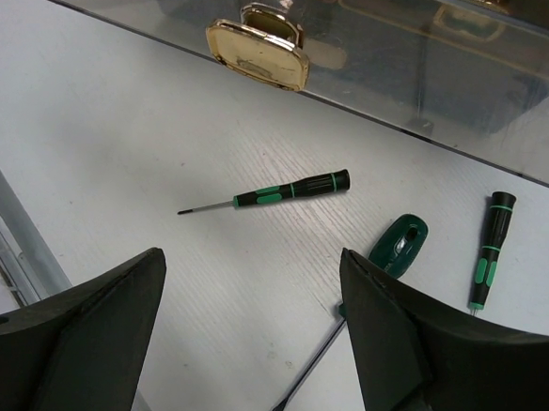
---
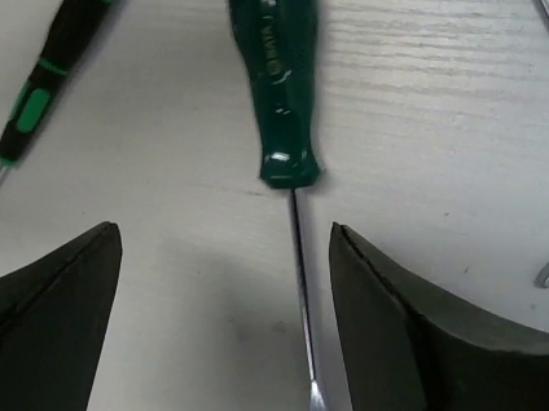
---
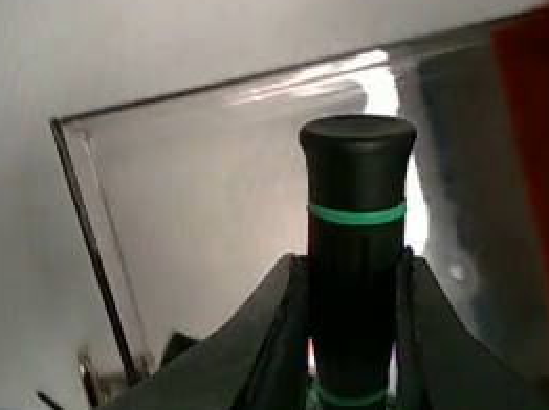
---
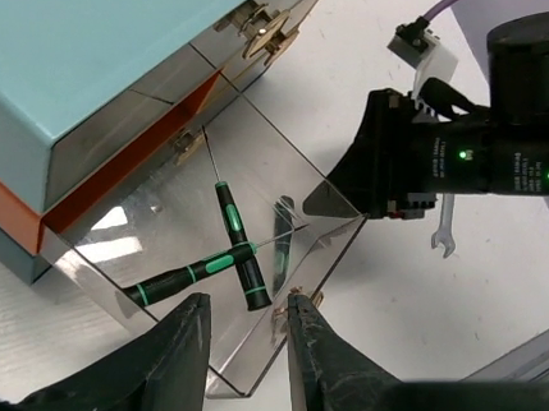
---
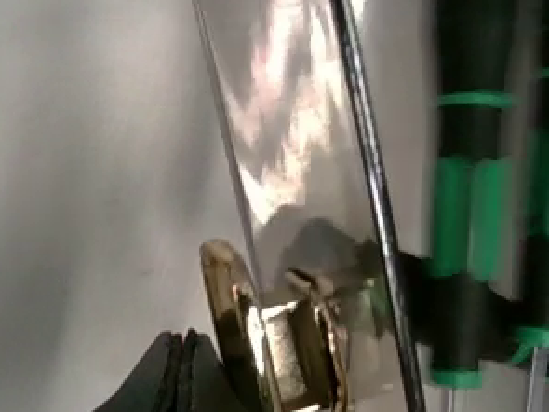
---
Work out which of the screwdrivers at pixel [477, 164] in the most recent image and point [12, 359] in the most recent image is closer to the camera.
The screwdrivers at pixel [477, 164] in the most recent image
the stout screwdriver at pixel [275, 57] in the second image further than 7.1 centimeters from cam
Yes
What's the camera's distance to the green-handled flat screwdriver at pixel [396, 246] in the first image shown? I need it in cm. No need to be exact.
~28 centimeters
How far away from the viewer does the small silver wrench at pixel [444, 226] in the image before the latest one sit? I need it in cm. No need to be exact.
~60 centimeters
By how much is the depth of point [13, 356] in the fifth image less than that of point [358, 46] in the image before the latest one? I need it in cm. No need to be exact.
44 centimeters
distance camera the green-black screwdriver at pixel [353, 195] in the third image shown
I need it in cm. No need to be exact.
~13 centimeters
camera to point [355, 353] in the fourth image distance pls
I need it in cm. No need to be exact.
~10 centimeters
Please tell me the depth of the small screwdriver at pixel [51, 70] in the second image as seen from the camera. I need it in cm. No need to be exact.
~20 centimeters
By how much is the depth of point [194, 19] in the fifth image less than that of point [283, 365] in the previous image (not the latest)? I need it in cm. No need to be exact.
23 centimeters
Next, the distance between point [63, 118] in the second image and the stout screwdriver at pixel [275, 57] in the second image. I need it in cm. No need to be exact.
~10 centimeters
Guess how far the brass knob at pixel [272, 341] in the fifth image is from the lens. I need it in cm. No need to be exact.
~13 centimeters
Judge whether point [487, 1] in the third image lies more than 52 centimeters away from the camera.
No
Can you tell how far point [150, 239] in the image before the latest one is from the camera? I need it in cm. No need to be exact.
~43 centimeters
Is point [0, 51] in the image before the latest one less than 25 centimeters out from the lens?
Yes
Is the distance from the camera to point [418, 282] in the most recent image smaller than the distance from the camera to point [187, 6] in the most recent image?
Yes
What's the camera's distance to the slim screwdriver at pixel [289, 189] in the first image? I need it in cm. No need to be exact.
~31 centimeters
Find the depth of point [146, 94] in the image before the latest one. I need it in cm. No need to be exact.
~24 centimeters
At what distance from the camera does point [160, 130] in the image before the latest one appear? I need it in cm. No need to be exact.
~37 centimeters
